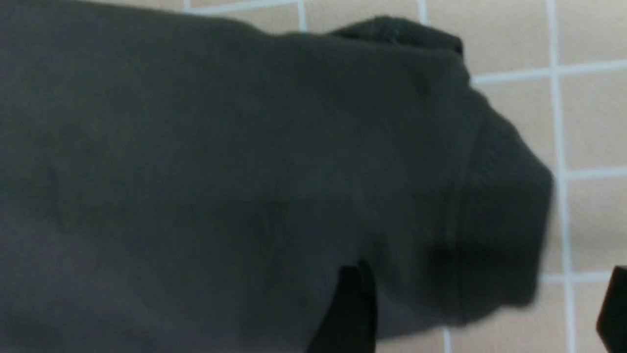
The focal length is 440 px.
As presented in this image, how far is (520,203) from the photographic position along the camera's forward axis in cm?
15.9

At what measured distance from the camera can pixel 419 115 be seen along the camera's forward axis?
162 millimetres

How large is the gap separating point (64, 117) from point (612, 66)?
0.667ft

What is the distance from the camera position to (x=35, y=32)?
16.9cm

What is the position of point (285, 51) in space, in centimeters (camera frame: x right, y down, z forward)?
(-0.9, -4.9, 16.5)

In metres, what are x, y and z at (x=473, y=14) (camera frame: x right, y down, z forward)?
(0.060, -0.062, 0.164)

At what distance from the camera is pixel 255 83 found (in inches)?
6.55

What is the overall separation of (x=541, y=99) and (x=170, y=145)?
0.453 feet

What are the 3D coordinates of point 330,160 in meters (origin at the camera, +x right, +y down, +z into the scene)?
(0.007, -0.008, 0.164)

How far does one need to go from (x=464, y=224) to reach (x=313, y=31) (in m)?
0.09

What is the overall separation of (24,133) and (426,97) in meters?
0.15

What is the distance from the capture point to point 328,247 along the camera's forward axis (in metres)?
0.17

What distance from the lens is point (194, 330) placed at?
17.5 centimetres

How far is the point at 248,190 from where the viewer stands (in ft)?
0.55

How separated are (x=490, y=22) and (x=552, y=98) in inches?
1.41

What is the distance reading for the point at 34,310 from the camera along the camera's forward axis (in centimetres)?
17.5

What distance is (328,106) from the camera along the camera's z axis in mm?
165

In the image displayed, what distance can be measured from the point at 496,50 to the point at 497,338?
10.9cm
